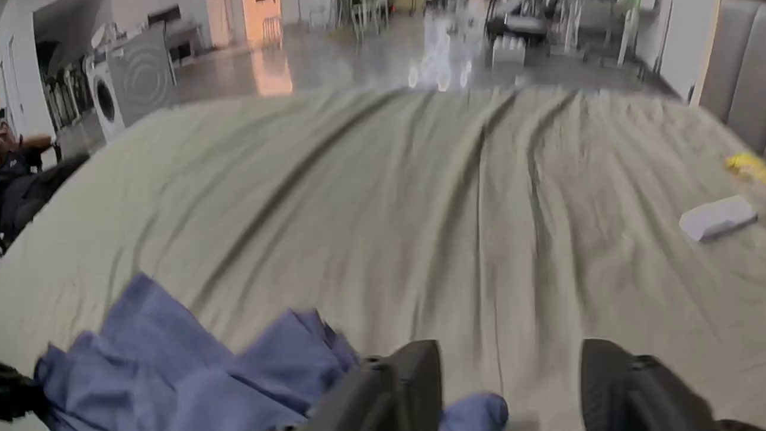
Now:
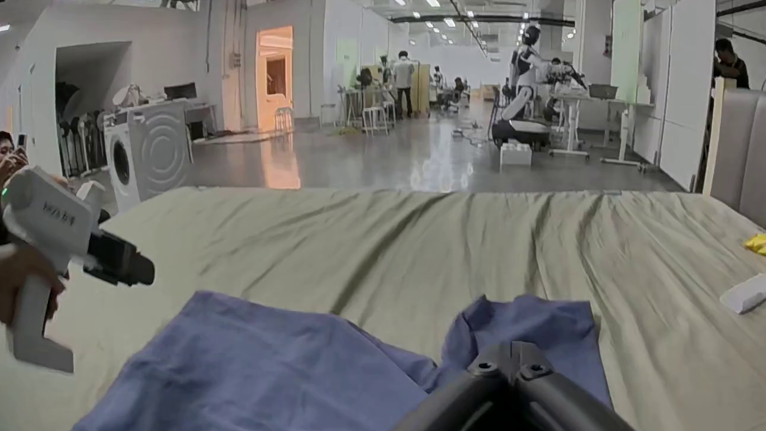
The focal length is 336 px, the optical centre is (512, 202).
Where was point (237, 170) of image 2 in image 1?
[227, 83]
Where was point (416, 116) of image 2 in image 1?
[411, 14]
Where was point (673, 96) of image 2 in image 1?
[679, 2]
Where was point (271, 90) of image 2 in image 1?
out of view
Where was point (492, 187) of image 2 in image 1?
[481, 85]
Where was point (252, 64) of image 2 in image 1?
out of view
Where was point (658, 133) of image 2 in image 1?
[661, 39]
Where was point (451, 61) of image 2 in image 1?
out of view
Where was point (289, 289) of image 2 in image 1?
[229, 197]
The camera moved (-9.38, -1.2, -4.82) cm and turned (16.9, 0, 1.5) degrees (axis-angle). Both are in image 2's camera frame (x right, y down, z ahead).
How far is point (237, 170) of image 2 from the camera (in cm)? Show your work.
Match in image 1: (227, 83)
Lens distortion: too large to triangulate
Depth ≈ 321.1 cm
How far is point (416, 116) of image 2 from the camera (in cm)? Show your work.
Match in image 1: (411, 14)
Lens distortion: too large to triangulate
Depth ≈ 656.5 cm
